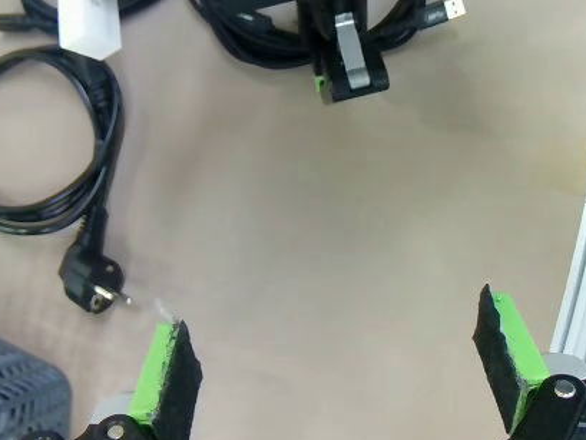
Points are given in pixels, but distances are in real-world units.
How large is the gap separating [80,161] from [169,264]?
9.8cm

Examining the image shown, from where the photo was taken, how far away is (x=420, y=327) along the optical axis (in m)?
0.319

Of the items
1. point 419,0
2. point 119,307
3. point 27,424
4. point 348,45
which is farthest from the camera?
point 119,307

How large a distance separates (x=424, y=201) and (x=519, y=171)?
6.8 cm

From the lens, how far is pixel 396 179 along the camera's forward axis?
32.4cm

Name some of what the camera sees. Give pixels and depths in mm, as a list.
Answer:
- chunky round plug (93,291): 311 mm
- slim USB connector (454,9): 306 mm

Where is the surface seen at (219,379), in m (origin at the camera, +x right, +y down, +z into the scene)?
(-0.049, 0.104, 0.329)

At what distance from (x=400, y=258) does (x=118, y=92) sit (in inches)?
8.57

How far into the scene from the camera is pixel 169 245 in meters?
0.336

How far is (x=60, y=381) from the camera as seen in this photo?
13.01 inches

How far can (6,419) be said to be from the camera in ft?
0.821

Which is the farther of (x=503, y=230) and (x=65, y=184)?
(x=65, y=184)

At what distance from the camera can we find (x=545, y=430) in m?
0.080

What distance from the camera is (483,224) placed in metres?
0.318

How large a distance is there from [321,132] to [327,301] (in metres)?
0.108

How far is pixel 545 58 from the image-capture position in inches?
12.53

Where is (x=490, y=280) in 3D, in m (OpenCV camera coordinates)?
(0.126, 0.040, 0.316)
